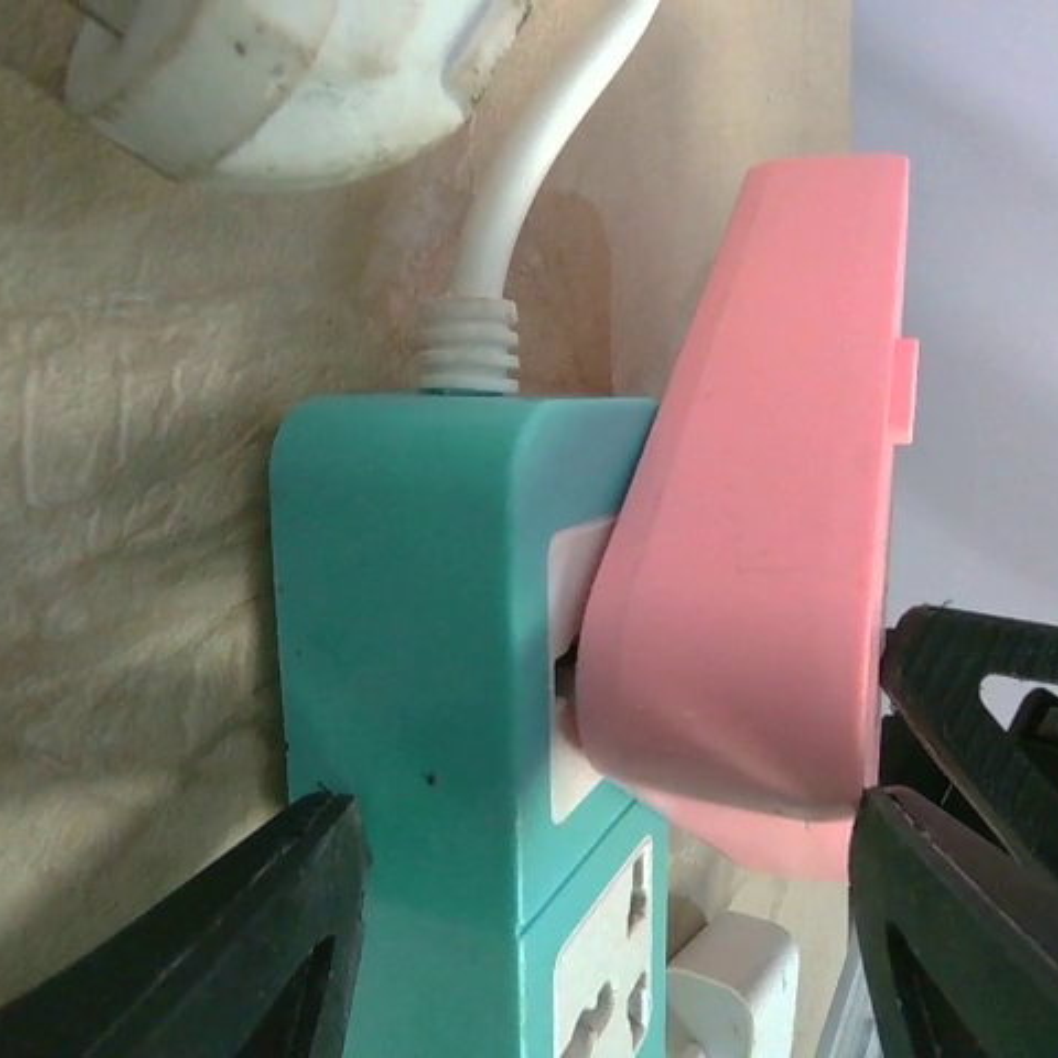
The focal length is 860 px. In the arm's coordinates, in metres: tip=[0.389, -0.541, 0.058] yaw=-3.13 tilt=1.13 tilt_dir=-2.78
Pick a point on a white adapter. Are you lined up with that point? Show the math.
White adapter: pixel (234, 93)
Going straight down, the gripper lands at: (556, 825)
Gap right in the image ≈ -0.029 m
Gap up in the image ≈ 0.072 m
Image right, in the arm's axes = (cos(yaw), sin(yaw)) = (cos(-3.13), sin(-3.13)) = (-1.000, -0.012)
Image up, in the arm's axes = (-sin(yaw), cos(yaw)) = (0.012, -1.000)
Move = gap right * image right + gap up * image up = -0.029 * (-1.000, -0.012) + 0.072 * (0.012, -1.000) = (0.030, -0.072) m
New position = tip + move = (0.389, -0.541) + (0.030, -0.072) = (0.419, -0.613) m
Length of the move = sqrt(0.030^2 + (-0.072)^2) = 0.078 m
Lined up (within 0.02 m)? 0.078 >= 0.02, so no
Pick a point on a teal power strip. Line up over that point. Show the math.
Teal power strip: pixel (430, 516)
Going straight down, the gripper lands at: (556, 825)
Gap right in the image ≈ -0.011 m
Gap up in the image ≈ 0.036 m
Image right, in the arm's axes = (cos(yaw), sin(yaw)) = (cos(-3.13), sin(-3.13)) = (-1.000, -0.012)
Image up, in the arm's axes = (-sin(yaw), cos(yaw)) = (0.012, -1.000)
Move = gap right * image right + gap up * image up = -0.011 * (-1.000, -0.012) + 0.036 * (0.012, -1.000) = (0.011, -0.036) m
New position = tip + move = (0.389, -0.541) + (0.011, -0.036) = (0.400, -0.577) m
Length of the move = sqrt(0.011^2 + (-0.036)^2) = 0.038 m
Lined up to begin with (within 0.02 m)? 0.038 >= 0.02, so no
